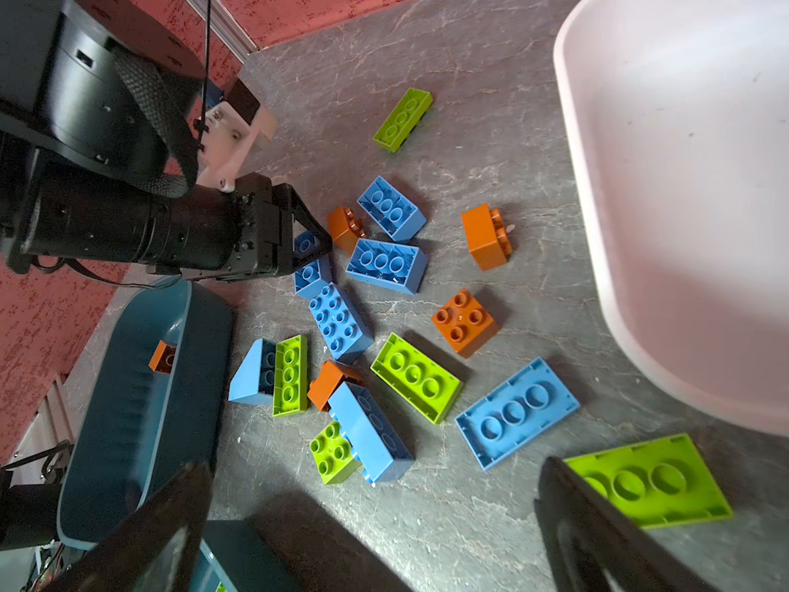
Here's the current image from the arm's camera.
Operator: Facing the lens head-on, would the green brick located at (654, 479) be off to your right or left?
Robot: Left.
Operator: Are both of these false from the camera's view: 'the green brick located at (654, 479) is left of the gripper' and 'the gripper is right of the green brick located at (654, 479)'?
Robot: Yes.
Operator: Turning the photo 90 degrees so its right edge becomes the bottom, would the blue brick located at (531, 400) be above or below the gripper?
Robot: Below.
